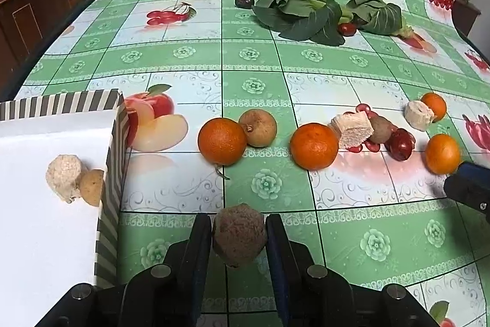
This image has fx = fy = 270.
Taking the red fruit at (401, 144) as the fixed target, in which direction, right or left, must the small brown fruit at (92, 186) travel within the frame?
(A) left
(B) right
(B) right
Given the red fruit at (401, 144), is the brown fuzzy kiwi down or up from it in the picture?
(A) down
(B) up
(A) down
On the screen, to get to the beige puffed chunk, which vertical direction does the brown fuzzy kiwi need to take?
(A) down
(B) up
(B) up
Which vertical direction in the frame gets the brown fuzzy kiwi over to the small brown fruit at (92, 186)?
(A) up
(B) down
(A) up
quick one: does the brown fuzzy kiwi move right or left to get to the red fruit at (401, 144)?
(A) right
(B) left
(A) right
